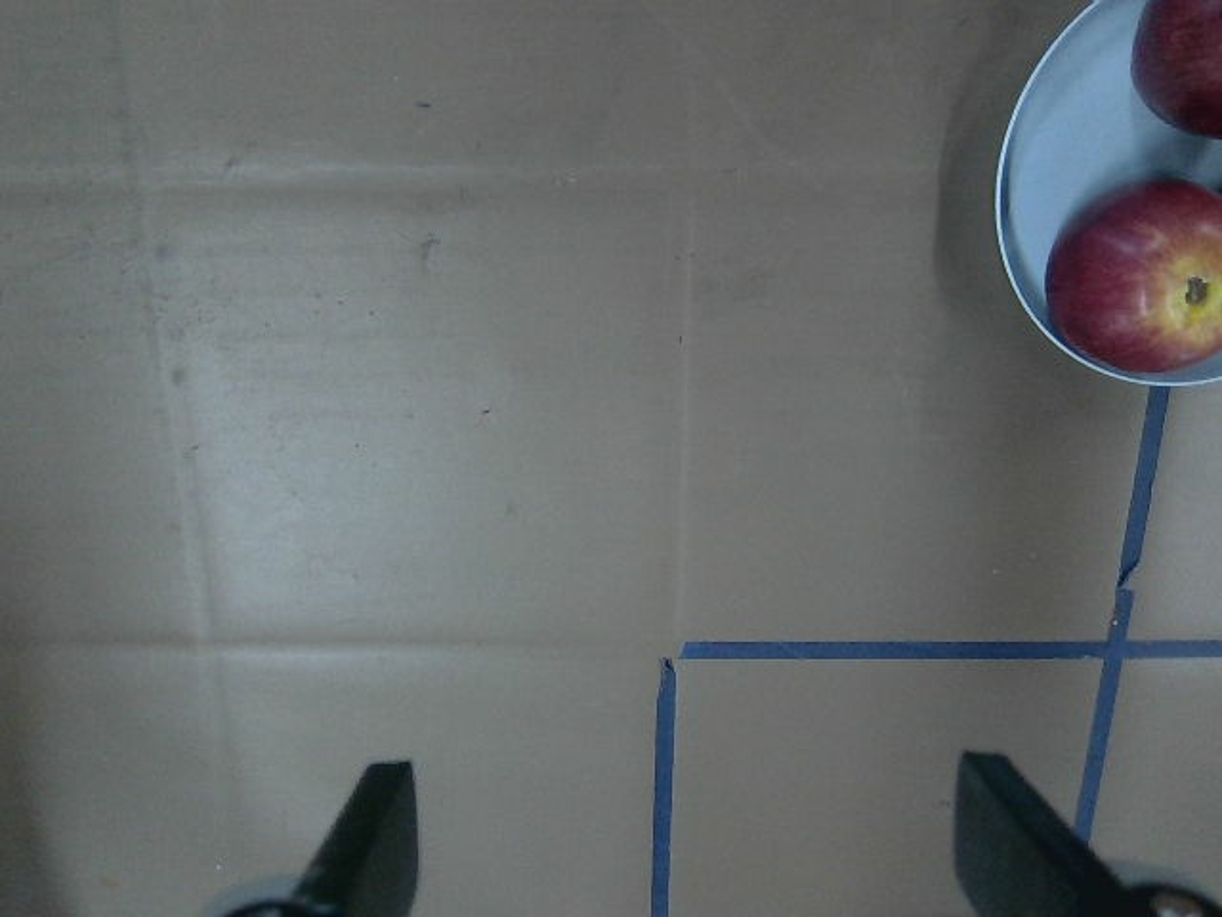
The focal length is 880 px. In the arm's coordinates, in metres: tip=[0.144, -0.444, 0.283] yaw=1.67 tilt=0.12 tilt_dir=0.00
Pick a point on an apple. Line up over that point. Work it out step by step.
Apple: at (1135, 262)
Going straight down, the gripper lands at: (646, 458)
Offset right in the picture ~ 0.192 m
Offset up in the picture ~ 0.089 m
Picture right, in the arm's axes = (cos(yaw), sin(yaw)) = (cos(1.67), sin(1.67)) = (-0.099, 0.995)
Picture up, in the arm's axes = (-sin(yaw), cos(yaw)) = (-0.995, -0.099)
Move = offset right * picture right + offset up * picture up = 0.192 * (-0.099, 0.995) + 0.089 * (-0.995, -0.099) = (-0.108, 0.182) m
New position = tip + move = (0.144, -0.444) + (-0.108, 0.182) = (0.036, -0.262) m
Distance to move = sqrt((-0.108)**2 + 0.182**2) = 0.212 m
Lined up already (within 0.02 m)? 0.212 >= 0.02, so no
